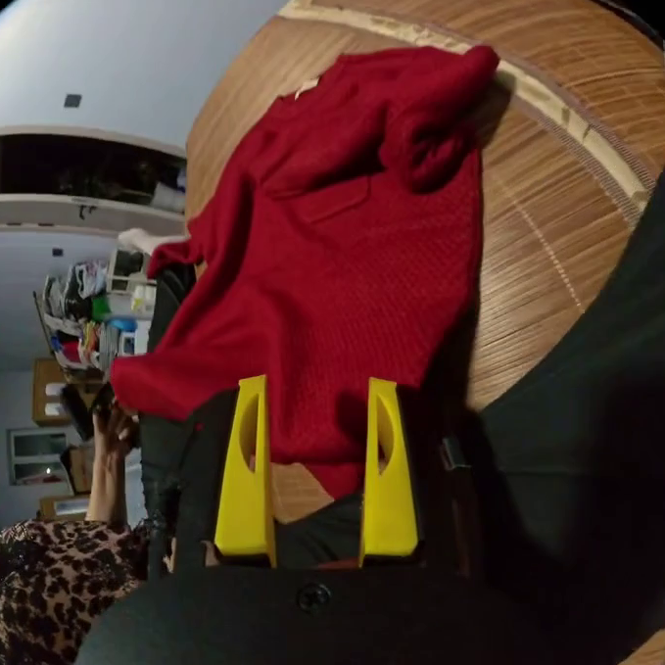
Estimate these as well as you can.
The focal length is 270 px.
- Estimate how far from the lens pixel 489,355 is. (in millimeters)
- Pixel 489,355 sits about 206 millimeters away.
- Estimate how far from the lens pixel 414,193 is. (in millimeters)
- Pixel 414,193 sits about 257 millimeters away.
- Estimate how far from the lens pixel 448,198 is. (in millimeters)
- Pixel 448,198 sits about 232 millimeters away.
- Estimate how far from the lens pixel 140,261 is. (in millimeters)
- Pixel 140,261 sits about 2302 millimeters away.
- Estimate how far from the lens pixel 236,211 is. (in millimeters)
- Pixel 236,211 sits about 460 millimeters away.
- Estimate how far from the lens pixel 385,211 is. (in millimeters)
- Pixel 385,211 sits about 282 millimeters away.
